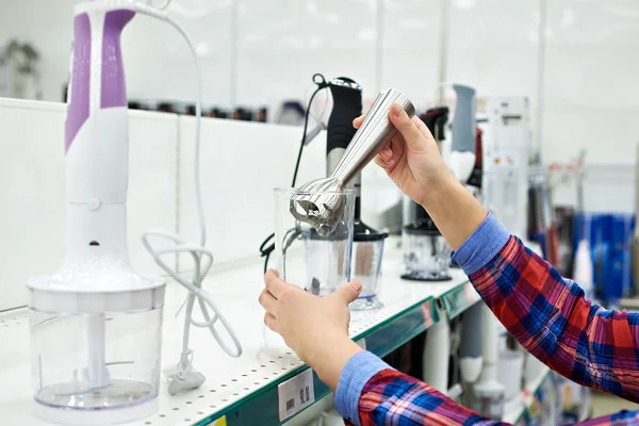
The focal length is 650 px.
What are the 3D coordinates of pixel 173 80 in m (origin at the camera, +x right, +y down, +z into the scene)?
(-0.88, -0.80, 3.94)

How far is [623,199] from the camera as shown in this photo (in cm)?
339

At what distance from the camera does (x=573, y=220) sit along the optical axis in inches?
130

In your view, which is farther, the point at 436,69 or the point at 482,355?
the point at 436,69

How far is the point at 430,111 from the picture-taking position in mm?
1427

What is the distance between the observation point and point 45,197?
1.03 meters

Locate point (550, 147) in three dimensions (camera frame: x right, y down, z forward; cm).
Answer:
(123, -35, 349)

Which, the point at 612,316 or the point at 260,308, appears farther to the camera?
the point at 260,308

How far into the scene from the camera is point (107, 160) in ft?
1.94

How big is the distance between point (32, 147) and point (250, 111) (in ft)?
5.26

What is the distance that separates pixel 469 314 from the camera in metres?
1.72

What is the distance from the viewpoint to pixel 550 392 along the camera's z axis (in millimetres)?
2414

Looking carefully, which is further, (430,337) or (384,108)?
(430,337)

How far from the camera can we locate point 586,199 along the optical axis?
346cm

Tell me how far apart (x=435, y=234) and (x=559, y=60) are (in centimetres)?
240

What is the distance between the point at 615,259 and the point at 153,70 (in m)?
2.78

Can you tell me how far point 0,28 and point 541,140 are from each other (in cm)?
310

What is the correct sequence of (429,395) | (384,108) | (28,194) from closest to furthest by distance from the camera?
(429,395) < (384,108) < (28,194)

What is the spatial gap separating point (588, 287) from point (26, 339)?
8.62ft

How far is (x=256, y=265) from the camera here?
1.48 m

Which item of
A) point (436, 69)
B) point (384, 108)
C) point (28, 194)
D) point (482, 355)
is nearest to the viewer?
point (384, 108)

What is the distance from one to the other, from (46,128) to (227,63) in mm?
3016

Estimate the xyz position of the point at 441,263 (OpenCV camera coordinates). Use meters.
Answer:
(0.27, 0.11, 1.44)
